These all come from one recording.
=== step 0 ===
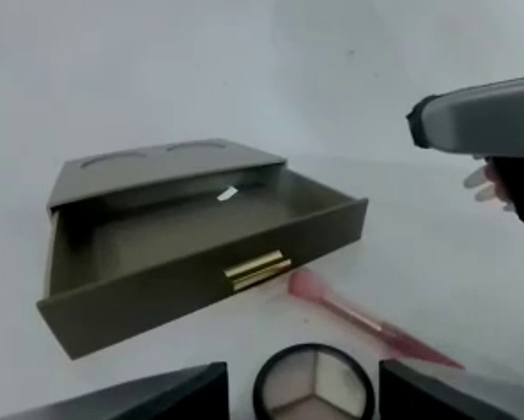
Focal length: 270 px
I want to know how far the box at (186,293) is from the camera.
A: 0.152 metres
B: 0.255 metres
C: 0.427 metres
A
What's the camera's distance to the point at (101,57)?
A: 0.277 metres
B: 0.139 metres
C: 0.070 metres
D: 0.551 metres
D
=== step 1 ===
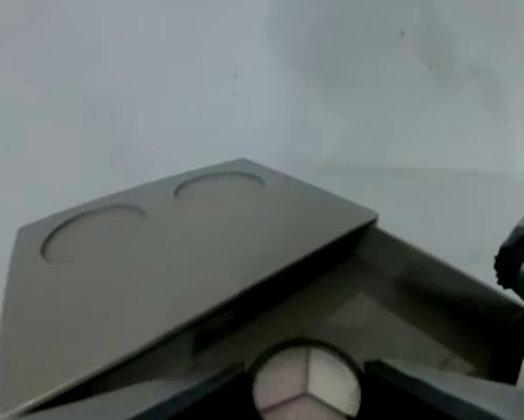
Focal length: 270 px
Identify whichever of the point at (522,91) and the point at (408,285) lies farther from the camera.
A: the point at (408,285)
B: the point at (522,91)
B
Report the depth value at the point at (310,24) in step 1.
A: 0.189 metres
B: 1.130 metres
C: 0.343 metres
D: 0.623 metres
C
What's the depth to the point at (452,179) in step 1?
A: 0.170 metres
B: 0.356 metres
B
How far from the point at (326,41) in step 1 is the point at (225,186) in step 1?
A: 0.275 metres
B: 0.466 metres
A
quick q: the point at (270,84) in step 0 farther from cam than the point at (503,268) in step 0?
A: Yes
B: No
A
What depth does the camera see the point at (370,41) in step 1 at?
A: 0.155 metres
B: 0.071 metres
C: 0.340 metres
C
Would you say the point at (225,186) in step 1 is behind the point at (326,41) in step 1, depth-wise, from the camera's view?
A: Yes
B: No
B
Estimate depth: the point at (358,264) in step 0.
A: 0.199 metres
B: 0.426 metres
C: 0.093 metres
A
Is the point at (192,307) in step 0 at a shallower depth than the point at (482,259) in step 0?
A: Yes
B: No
A
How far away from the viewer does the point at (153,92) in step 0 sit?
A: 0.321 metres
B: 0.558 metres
B
